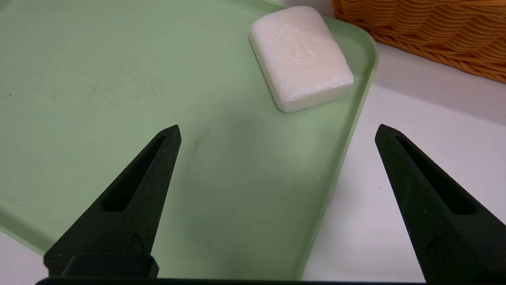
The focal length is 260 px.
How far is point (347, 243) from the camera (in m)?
0.176
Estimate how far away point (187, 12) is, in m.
0.258
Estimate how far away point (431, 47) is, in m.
0.212
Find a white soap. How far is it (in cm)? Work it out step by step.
Location: (308, 74)
Edge pixels: (263, 72), (336, 42)
Span in pixels = sqrt((336 - 263)^2 + (72 - 42)^2) = 79 px
Physical span ≈ 6.0 cm
Depth = focal length * physical span / span in pixels = 260 * 6.0 / 79 = 19.7 cm
